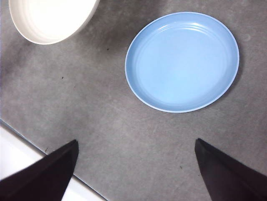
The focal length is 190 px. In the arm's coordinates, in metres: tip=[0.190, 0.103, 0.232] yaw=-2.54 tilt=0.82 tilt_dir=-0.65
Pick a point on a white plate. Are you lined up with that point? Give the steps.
White plate: at (50, 18)
Where the gripper would land if lowered vertically: (177, 165)
Offset right in the image ≈ -0.205 m
Offset up in the image ≈ 0.260 m
Image right, in the arm's axes = (cos(yaw), sin(yaw)) = (cos(-2.54), sin(-2.54)) = (-0.824, -0.566)
Image up, in the arm's axes = (-sin(yaw), cos(yaw)) = (0.566, -0.824)
Move = offset right × image right + offset up × image up = -0.205 × (-0.824, -0.566) + 0.260 × (0.566, -0.824) = (0.316, -0.098) m
New position = tip + move = (0.190, 0.103) + (0.316, -0.098) = (0.506, 0.005) m
Distance to move = √(0.316² + (-0.098)²) = 0.331 m
Lined up (within 0.02 m)? 0.331 ≥ 0.02, so no
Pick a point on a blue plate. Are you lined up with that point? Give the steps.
Blue plate: at (182, 60)
Where the gripper would land if lowered vertically: (177, 165)
Offset right in the image ≈ 0.027 m
Offset up in the image ≈ 0.185 m
Image right, in the arm's axes = (cos(yaw), sin(yaw)) = (cos(-2.54), sin(-2.54)) = (-0.824, -0.566)
Image up, in the arm's axes = (-sin(yaw), cos(yaw)) = (0.566, -0.824)
Move = offset right × image right + offset up × image up = 0.027 × (-0.824, -0.566) + 0.185 × (0.566, -0.824) = (0.082, -0.168) m
New position = tip + move = (0.190, 0.103) + (0.082, -0.168) = (0.272, -0.065) m
Distance to move = √(0.082² + (-0.168)²) = 0.187 m
Lined up (within 0.02 m)? 0.187 ≥ 0.02, so no
